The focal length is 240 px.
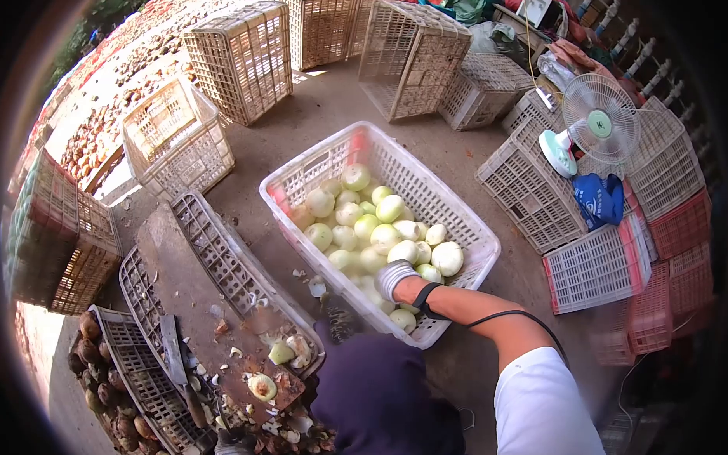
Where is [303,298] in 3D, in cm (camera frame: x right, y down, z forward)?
(-18.3, 21.1, 67.8)

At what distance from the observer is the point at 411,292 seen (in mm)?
474

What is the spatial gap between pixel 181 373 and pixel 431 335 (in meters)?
0.53

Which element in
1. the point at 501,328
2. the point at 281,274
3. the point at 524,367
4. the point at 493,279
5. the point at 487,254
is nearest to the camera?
the point at 524,367

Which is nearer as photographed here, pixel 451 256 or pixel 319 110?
pixel 451 256

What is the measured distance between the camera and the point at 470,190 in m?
0.95

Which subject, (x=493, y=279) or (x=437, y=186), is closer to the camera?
(x=437, y=186)

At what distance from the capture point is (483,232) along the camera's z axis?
1.834 ft

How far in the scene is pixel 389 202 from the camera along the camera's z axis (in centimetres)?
63.8

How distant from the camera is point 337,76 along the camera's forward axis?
1.14 m

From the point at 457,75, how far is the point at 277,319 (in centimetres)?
115.4

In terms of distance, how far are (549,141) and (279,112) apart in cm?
117.3

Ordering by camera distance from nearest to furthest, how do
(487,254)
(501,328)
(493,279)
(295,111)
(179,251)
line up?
(501,328) < (179,251) < (487,254) < (493,279) < (295,111)

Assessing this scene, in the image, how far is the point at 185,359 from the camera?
0.33m

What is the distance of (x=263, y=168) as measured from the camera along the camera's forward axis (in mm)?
853

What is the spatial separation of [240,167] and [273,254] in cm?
39.2

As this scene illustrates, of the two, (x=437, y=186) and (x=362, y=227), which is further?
(x=362, y=227)

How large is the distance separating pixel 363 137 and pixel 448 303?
1.663 feet

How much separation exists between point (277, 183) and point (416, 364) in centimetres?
49.5

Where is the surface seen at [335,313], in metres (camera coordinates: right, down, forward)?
(-0.082, 0.242, 0.641)

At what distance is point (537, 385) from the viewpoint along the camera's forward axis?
156 millimetres

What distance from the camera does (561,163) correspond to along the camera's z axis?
0.68 meters

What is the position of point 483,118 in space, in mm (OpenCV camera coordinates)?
(613, -575, 1038)
